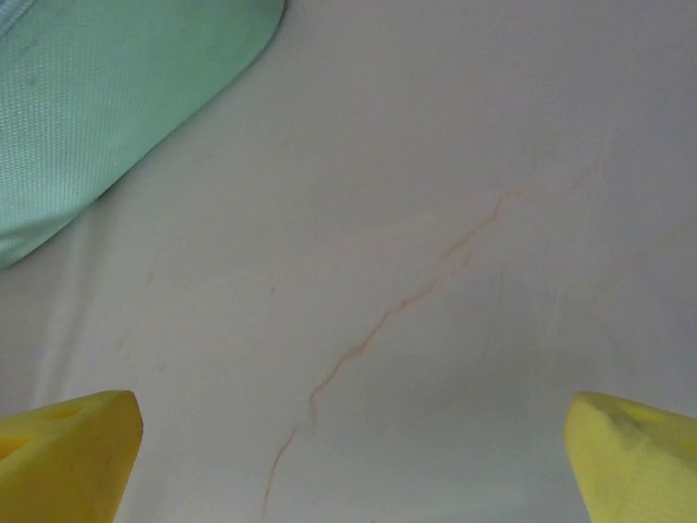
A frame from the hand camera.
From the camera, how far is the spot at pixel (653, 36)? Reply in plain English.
Around 14.1 centimetres.

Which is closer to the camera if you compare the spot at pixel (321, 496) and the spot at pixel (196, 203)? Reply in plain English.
Pretty sure it's the spot at pixel (321, 496).

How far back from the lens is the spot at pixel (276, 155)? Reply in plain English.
About 17.8 centimetres from the camera.

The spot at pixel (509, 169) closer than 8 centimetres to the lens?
No

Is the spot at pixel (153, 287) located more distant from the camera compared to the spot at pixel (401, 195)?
Yes

